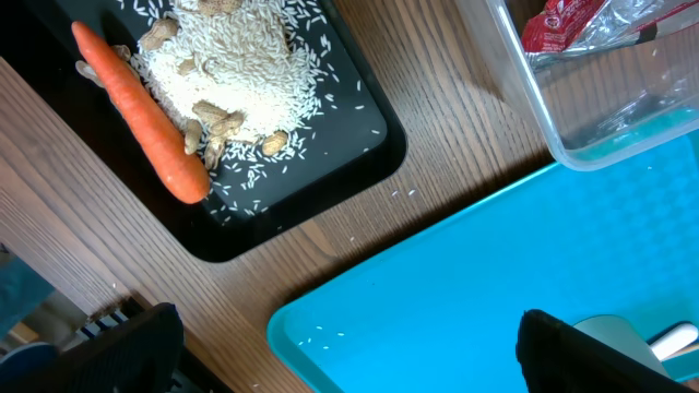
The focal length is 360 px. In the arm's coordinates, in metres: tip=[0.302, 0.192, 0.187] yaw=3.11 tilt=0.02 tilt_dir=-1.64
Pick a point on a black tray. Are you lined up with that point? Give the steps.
Black tray: pixel (353, 156)
Spot straight below the gripper: (350, 133)
Error right in the picture ≈ 0.003 m
Error up in the picture ≈ -0.018 m
Picture right, in the arm's axes = (cos(yaw), sin(yaw)) = (cos(3.11), sin(3.11)) = (-1.000, 0.032)
Picture up, in the arm's axes = (-sin(yaw), cos(yaw)) = (-0.032, -1.000)
Move = error right × picture right + error up × picture up = 0.003 × (-1.000, 0.032) + (-0.018) × (-0.032, -1.000) = (-0.002, 0.018) m
New position = tip + move = (0.302, 0.192) + (-0.002, 0.018) = (0.300, 0.210) m
Length of the move = √((-0.002)² + 0.018²) = 0.018 m
Lined up (within 0.02 m)? 0.018 < 0.02, so yes
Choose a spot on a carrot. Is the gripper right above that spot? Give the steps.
Carrot: pixel (180, 169)
Spot straight below the gripper: (350, 133)
Error right in the picture ≈ -0.122 m
Error up in the picture ≈ -0.021 m
Picture right, in the arm's axes = (cos(yaw), sin(yaw)) = (cos(3.11), sin(3.11)) = (-1.000, 0.032)
Picture up, in the arm's axes = (-sin(yaw), cos(yaw)) = (-0.032, -1.000)
Move = error right × picture right + error up × picture up = -0.122 × (-1.000, 0.032) + (-0.021) × (-0.032, -1.000) = (0.123, 0.017) m
New position = tip + move = (0.302, 0.192) + (0.123, 0.017) = (0.425, 0.209) m
Length of the move = √(0.123² + 0.017²) = 0.124 m
Lined up (within 0.02 m)? 0.124 ≥ 0.02, so no
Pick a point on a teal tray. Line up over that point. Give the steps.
Teal tray: pixel (573, 246)
Spot straight below the gripper: (350, 133)
Error right in the picture ≈ 0.199 m
Error up in the picture ≈ -0.098 m
Picture right, in the arm's axes = (cos(yaw), sin(yaw)) = (cos(3.11), sin(3.11)) = (-1.000, 0.032)
Picture up, in the arm's axes = (-sin(yaw), cos(yaw)) = (-0.032, -1.000)
Move = error right × picture right + error up × picture up = 0.199 × (-1.000, 0.032) + (-0.098) × (-0.032, -1.000) = (-0.196, 0.104) m
New position = tip + move = (0.302, 0.192) + (-0.196, 0.104) = (0.106, 0.296) m
Length of the move = √((-0.196)² + 0.104²) = 0.222 m
Lined up to begin with (within 0.02 m)? 0.222 ≥ 0.02, so no
